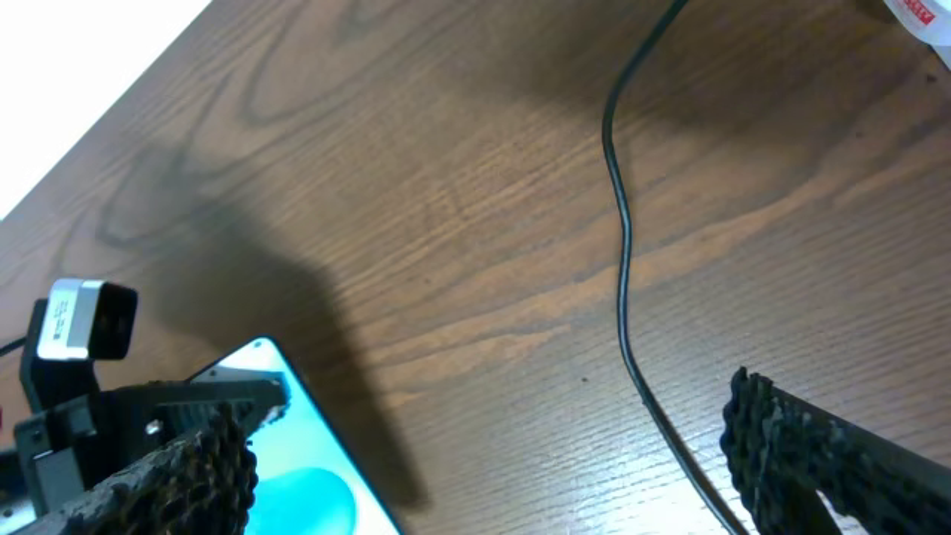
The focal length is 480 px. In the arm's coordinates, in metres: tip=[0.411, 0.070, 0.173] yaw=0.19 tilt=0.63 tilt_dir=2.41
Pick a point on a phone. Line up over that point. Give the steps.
Phone: at (315, 498)
Where the gripper would land: (608, 348)
Error right in the image ≈ -0.150 m
Error up in the image ≈ -0.084 m
Image right, in the arm's axes = (cos(yaw), sin(yaw)) = (cos(0.19), sin(0.19)) = (0.982, 0.189)
Image up, in the arm's axes = (-sin(yaw), cos(yaw)) = (-0.189, 0.982)
Move = error right · image right + error up · image up = -0.150 · (0.982, 0.189) + (-0.084) · (-0.189, 0.982) = (-0.131, -0.111) m
New position = tip + move = (0.411, 0.070) + (-0.131, -0.111) = (0.280, -0.041) m
Distance to move = √((-0.131)² + (-0.111)²) = 0.172 m
Lined up before the move (within 0.02 m)? 0.172 ≥ 0.02, so no
